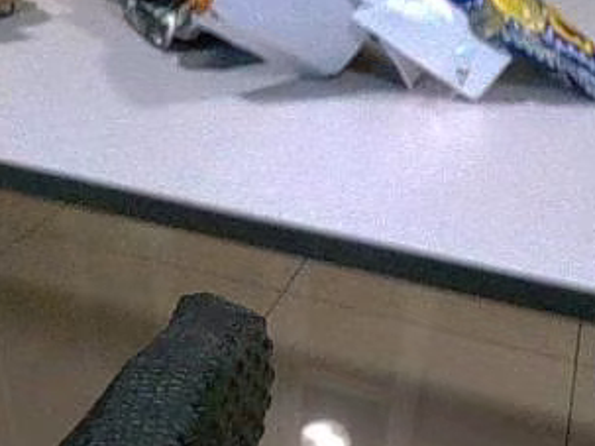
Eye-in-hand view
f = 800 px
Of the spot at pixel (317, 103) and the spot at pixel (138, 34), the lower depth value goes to the spot at pixel (317, 103).
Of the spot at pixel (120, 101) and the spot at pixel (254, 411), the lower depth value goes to the spot at pixel (254, 411).
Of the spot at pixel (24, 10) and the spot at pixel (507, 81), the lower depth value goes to the spot at pixel (507, 81).
